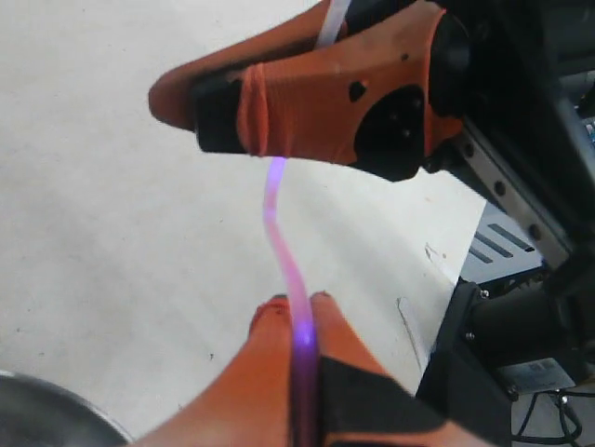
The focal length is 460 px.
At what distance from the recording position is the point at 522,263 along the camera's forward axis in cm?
160.1

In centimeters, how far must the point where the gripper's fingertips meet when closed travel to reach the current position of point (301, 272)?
29.3

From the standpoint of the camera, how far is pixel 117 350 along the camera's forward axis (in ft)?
0.944

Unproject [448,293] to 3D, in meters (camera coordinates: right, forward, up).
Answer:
(0.179, 0.541, -0.107)

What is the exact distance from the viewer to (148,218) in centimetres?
34.3

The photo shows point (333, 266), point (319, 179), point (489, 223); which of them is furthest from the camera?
point (489, 223)

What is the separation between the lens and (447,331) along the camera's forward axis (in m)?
0.489

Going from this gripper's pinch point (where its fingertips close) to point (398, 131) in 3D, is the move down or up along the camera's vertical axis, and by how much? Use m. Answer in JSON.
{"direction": "up", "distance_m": 0.055}

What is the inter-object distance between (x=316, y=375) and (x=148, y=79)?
1.232 feet

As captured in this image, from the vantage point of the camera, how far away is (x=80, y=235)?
30.6 centimetres

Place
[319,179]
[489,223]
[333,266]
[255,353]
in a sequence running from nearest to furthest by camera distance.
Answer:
[255,353], [333,266], [319,179], [489,223]

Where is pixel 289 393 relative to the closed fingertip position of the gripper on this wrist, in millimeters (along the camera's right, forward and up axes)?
(-3, -45, 1)

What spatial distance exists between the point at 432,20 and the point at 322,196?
347 millimetres

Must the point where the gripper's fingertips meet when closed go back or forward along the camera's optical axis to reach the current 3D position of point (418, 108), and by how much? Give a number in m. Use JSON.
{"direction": "forward", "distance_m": 0.025}

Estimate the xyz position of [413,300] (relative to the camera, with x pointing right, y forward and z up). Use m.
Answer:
(0.126, 0.495, -0.105)

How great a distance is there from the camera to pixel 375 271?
0.477 meters

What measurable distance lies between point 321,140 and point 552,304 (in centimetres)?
38.5

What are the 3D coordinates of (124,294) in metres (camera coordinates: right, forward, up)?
(-0.114, 0.306, -0.061)

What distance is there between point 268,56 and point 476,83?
6.6 cm

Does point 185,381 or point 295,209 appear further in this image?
point 295,209

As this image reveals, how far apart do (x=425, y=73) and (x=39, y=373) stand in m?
0.256

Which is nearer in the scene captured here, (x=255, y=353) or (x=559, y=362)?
(x=255, y=353)

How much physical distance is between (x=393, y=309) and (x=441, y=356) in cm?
6.6

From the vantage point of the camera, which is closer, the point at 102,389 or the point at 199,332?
the point at 102,389

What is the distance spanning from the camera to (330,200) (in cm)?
48.4

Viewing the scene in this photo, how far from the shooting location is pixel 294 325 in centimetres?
9.7

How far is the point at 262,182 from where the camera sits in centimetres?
43.2
